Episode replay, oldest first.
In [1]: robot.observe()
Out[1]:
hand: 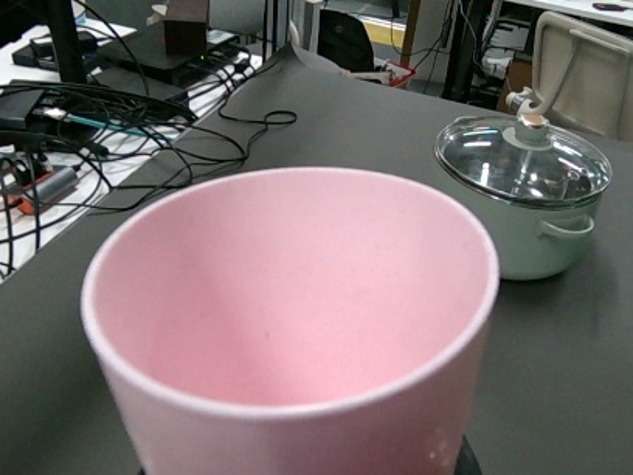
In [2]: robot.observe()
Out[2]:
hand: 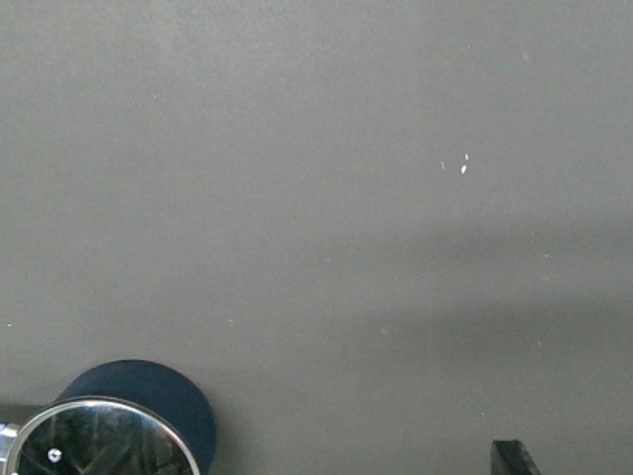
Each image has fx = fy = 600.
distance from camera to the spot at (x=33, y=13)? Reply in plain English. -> It's about 512 mm away.
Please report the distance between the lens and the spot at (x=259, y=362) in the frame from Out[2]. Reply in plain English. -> Its depth is about 574 mm.
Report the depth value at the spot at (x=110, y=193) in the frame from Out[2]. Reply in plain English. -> I'd estimate 544 mm.
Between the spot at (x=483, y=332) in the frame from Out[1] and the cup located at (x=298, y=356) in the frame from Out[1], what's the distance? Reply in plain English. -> Around 71 mm, point to point.
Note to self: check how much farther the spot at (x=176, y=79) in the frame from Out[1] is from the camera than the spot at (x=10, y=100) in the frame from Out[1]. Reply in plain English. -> 171 mm more distance.
